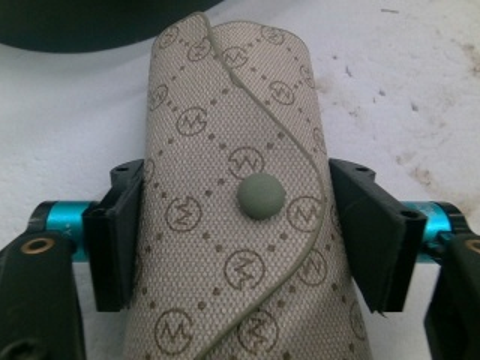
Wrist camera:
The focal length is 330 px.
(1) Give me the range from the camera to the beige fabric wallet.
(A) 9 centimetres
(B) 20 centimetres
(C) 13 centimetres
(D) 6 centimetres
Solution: (A)
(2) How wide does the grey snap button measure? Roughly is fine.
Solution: 1 centimetre
